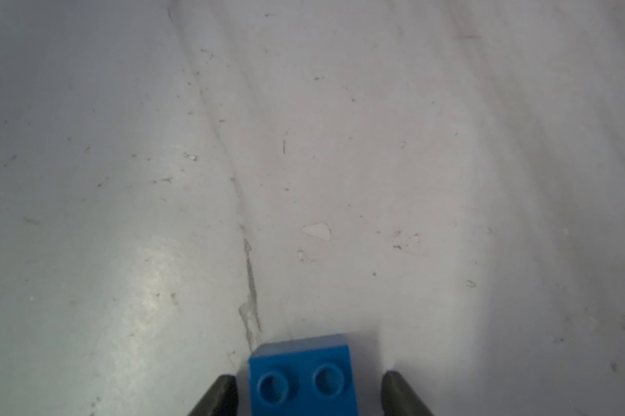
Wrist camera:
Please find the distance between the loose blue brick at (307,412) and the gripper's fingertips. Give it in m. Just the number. 0.013
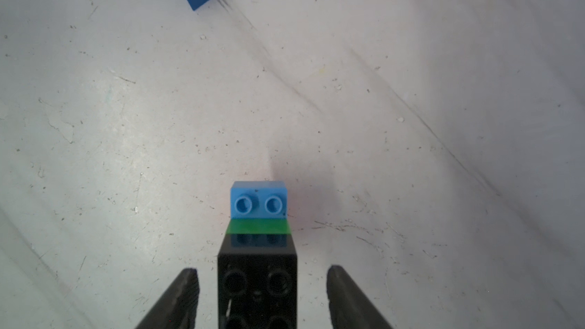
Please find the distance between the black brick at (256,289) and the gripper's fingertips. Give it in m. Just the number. 0.003
